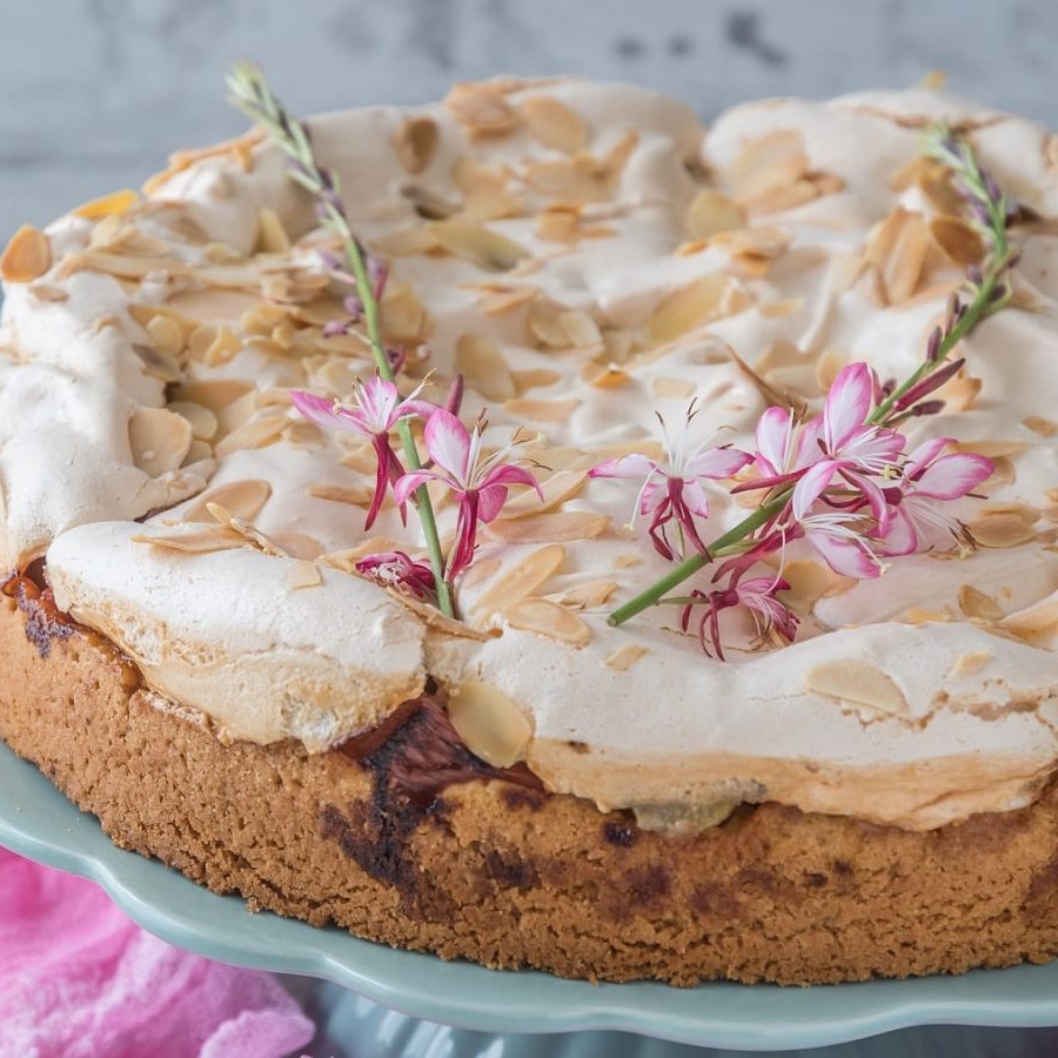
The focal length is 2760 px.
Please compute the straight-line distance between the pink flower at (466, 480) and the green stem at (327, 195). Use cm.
approx. 12.3cm

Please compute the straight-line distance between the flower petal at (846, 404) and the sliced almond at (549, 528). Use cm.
approx. 5.1cm

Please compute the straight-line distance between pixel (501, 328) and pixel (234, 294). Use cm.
approx. 4.7cm

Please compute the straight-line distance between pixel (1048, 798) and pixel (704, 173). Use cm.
approx. 20.8cm

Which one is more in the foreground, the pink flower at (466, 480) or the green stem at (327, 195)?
the pink flower

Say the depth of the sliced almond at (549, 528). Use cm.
approx. 40.7cm

